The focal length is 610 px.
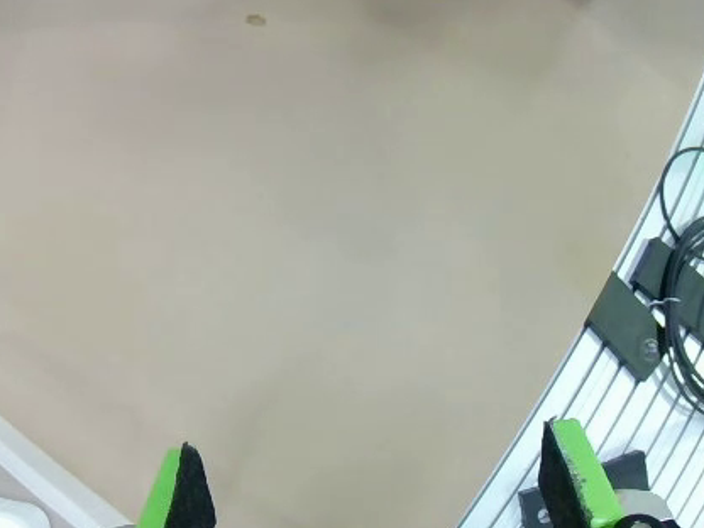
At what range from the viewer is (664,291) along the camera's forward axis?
0.618m

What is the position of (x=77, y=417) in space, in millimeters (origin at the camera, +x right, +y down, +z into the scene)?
(-206, 115, 419)

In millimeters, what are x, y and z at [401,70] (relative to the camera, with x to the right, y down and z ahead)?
(41, -157, 480)

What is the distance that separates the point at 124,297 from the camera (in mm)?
435

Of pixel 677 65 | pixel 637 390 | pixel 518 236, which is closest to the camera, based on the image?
pixel 518 236

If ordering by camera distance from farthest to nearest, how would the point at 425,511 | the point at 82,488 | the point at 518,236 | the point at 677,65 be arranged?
the point at 677,65 > the point at 518,236 > the point at 425,511 > the point at 82,488

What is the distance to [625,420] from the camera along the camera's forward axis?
24.16 inches

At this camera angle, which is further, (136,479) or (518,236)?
(518,236)

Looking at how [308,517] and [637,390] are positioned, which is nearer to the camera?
[308,517]

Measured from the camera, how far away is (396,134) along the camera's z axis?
1.551 ft

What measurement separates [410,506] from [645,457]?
0.322 m

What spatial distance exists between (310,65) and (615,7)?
0.300 m

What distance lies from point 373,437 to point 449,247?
0.154m

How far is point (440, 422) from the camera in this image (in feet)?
1.472

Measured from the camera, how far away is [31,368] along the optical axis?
42.0cm

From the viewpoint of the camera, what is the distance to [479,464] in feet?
1.469

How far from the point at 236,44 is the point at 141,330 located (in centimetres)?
23.8

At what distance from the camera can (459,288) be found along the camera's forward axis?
463 mm

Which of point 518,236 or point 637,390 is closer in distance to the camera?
point 518,236

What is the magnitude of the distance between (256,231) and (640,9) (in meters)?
0.423

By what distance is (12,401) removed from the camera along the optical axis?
41.5 centimetres

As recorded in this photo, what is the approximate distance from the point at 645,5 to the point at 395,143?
30.4 centimetres

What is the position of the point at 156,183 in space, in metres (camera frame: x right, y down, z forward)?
(-0.148, -0.062, 0.448)
